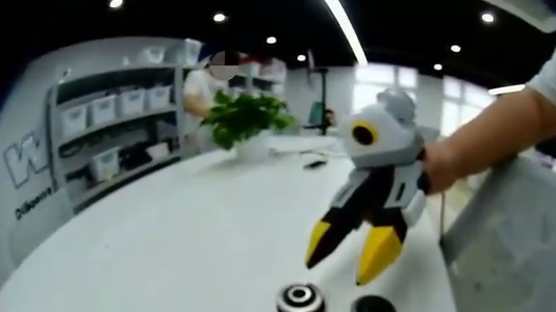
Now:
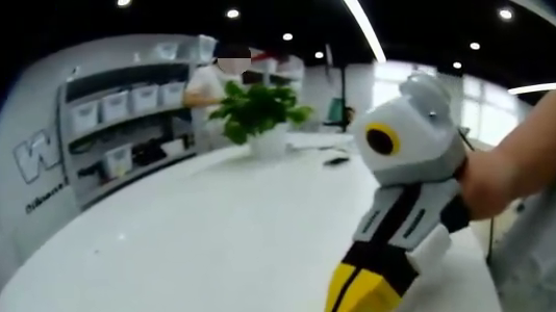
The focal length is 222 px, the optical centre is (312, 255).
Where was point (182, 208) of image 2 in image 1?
[181, 206]
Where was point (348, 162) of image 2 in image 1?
[325, 165]
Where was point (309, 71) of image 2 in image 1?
[291, 73]
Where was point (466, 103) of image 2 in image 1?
[446, 103]
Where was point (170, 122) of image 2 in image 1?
[155, 125]
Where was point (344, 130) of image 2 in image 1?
[324, 133]
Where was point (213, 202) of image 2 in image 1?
[209, 201]
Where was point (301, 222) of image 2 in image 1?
[285, 214]
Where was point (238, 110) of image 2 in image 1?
[226, 118]
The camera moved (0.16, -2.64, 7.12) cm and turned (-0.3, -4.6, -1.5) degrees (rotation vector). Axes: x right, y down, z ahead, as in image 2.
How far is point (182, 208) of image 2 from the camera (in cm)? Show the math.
Same point in image 1: (181, 206)
Lens distortion: too large to triangulate
Estimated depth ≈ 38.0 cm
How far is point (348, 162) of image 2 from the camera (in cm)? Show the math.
Same point in image 1: (325, 165)
Lens distortion: too large to triangulate
Estimated depth ≈ 62.9 cm
